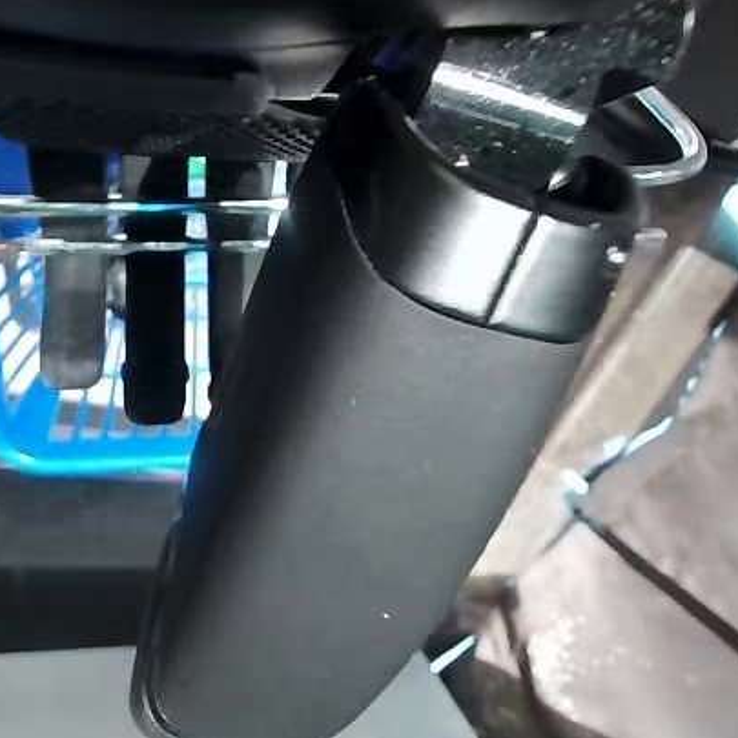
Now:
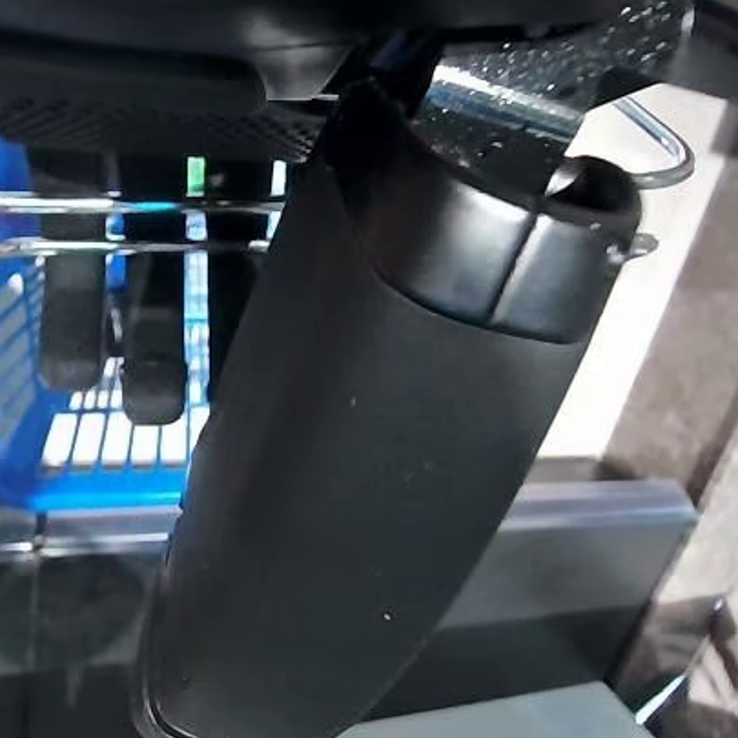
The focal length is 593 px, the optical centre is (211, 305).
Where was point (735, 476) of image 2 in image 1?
[541, 480]
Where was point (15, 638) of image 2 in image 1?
out of view
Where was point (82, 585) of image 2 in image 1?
out of view
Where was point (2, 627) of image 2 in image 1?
out of view
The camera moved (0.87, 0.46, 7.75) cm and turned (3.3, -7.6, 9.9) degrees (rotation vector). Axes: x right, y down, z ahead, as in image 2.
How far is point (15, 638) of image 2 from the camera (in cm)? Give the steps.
Match in image 1: out of view, so can't triangulate
Depth ≈ 55.0 cm
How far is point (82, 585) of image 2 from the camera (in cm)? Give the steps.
Match in image 1: out of view, so can't triangulate
Depth ≈ 55.4 cm
